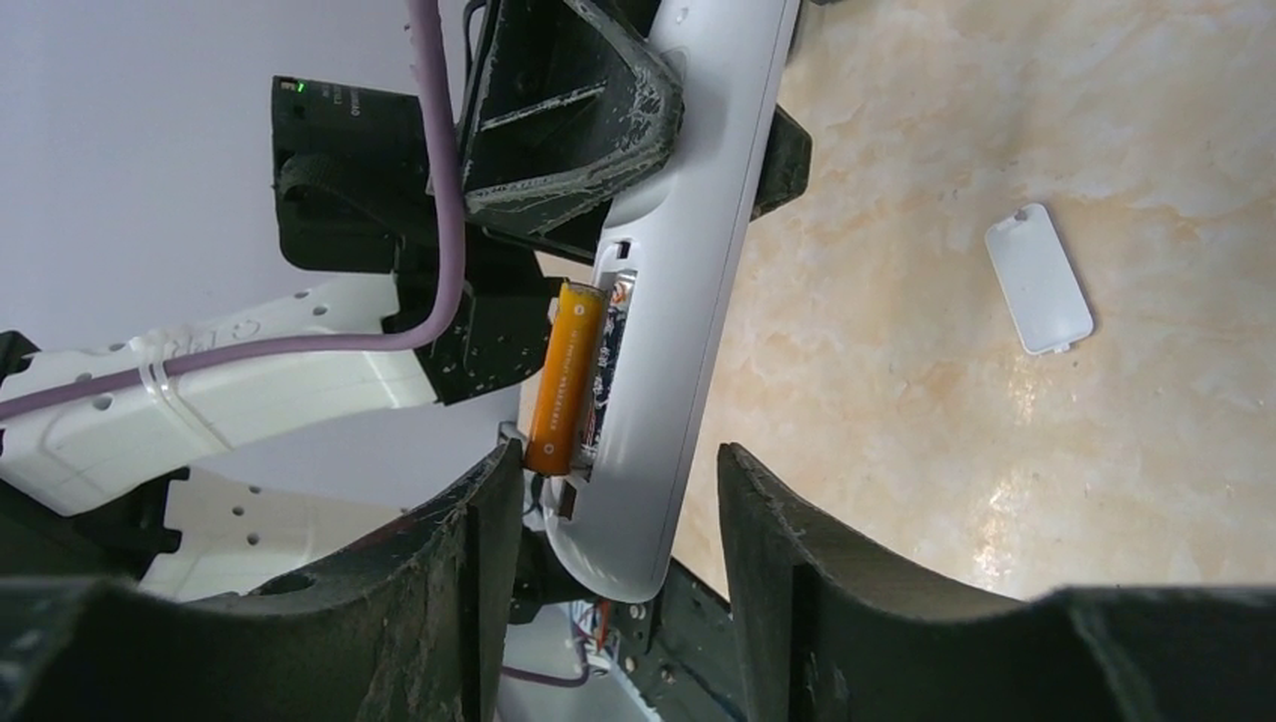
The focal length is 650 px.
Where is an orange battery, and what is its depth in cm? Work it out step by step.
Position in the image: (583, 301)
Endpoints: (544, 474), (586, 285)
Apparent size = sqrt((586 - 544)^2 + (474 - 285)^2) = 194 px
Physical size: about 4.2 cm
Distance from the camera = focal length * physical size / apparent size = 650 * 4.2 / 194 = 14.1 cm
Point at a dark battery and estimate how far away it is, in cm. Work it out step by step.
Position in the image: (622, 289)
Endpoints: (584, 458), (626, 272)
Apparent size = sqrt((626 - 584)^2 + (458 - 272)^2) = 191 px
Physical size: about 4.0 cm
Distance from the camera = focal length * physical size / apparent size = 650 * 4.0 / 191 = 13.6 cm
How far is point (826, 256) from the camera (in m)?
0.372
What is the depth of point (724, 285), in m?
0.128
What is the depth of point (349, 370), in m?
0.301
